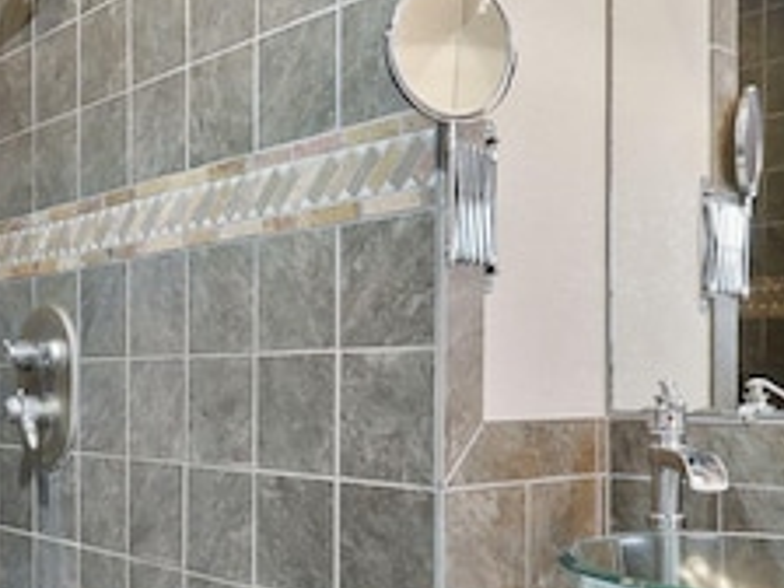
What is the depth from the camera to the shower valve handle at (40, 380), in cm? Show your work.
Opposite edges: (40, 306), (40, 474)
Actual size parallel to the image plane ≈ 36.8 cm
Size in the image = 474 - 306 = 168 px
Focal length ≈ 1030 px
Distance = focal length × actual size / size in the image = 1030 × 36.8 / 168 = 225.6 cm
